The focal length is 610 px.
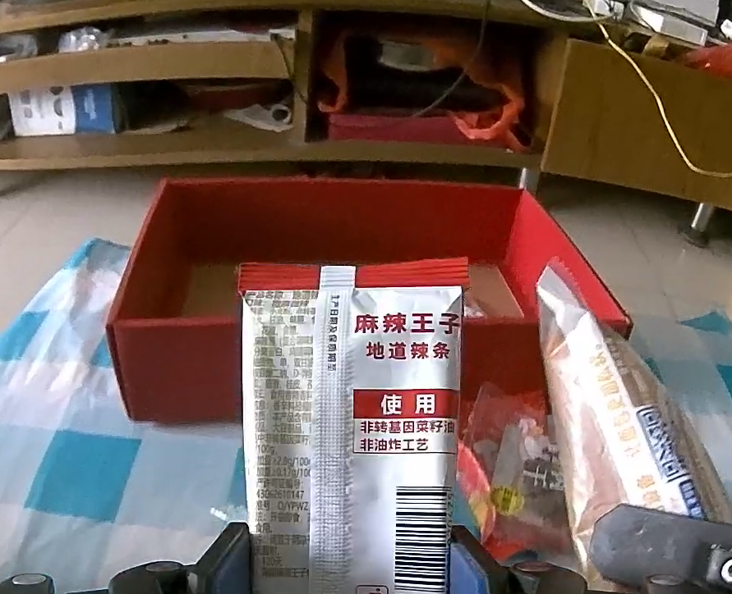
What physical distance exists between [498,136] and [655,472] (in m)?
0.956

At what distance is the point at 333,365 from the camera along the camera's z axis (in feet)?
0.477

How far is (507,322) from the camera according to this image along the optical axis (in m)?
0.312

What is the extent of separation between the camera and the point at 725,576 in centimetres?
9.6

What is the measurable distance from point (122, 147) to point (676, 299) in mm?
983

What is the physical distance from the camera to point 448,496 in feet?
0.442

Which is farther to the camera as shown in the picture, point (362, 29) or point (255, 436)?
point (362, 29)

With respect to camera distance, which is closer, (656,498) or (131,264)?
(656,498)

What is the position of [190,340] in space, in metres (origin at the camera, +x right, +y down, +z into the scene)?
(-0.086, 0.020, 0.294)

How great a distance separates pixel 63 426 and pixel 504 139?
87.7cm

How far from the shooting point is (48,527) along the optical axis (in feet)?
0.868

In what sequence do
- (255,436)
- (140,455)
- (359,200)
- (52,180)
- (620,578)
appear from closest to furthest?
(620,578), (255,436), (140,455), (359,200), (52,180)

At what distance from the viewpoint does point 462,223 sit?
0.477m

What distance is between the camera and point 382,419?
0.141 metres

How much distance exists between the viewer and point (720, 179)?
92.9cm

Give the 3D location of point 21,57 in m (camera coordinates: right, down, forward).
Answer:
(-0.578, -0.437, 0.885)

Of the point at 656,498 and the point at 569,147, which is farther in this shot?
the point at 569,147

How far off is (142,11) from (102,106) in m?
0.228

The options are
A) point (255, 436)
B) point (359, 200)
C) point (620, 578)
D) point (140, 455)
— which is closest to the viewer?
point (620, 578)

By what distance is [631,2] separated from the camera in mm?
983

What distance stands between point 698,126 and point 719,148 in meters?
0.057

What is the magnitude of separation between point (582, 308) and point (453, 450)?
51 mm

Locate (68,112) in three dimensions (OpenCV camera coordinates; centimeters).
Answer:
(-54.4, -36.3, 102.0)
